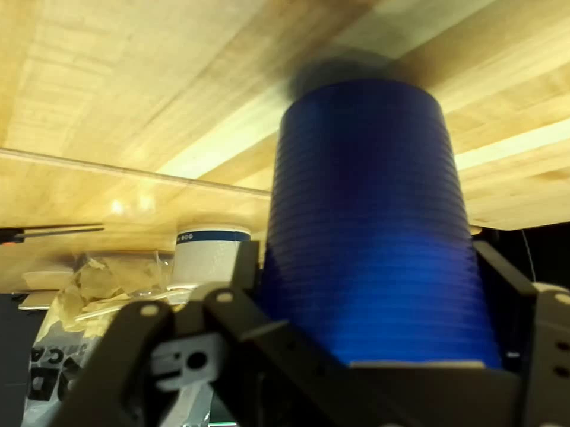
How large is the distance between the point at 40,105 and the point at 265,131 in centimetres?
9.7

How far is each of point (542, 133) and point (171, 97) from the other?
0.183 meters

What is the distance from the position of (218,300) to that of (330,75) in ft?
0.316

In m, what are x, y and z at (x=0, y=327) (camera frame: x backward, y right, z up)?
(-5.346, -3.503, -1.409)

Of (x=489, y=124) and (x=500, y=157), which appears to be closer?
(x=489, y=124)

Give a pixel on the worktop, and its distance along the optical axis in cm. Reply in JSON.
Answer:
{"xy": [109, 77], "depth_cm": 16.1}

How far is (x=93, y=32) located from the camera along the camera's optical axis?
137 mm

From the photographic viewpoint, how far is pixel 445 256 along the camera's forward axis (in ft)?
0.426

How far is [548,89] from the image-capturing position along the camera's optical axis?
177mm

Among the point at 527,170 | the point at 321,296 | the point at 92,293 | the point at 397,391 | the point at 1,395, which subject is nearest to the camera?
the point at 397,391

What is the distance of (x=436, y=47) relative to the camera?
14.7 cm

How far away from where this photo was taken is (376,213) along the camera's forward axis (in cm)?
13.1

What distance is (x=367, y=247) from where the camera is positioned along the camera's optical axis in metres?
0.127

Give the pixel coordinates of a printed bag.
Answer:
[81, 314]

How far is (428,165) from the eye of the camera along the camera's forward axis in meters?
0.145

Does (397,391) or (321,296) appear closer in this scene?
(397,391)

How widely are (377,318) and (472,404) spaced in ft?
0.117

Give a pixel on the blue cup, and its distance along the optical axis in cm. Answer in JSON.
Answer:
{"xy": [367, 196], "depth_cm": 13.5}

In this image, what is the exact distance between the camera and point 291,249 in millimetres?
136

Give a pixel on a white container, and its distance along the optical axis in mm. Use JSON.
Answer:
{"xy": [207, 259], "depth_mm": 427}

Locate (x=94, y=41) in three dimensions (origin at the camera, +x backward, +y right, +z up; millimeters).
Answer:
(-141, -62, 56)
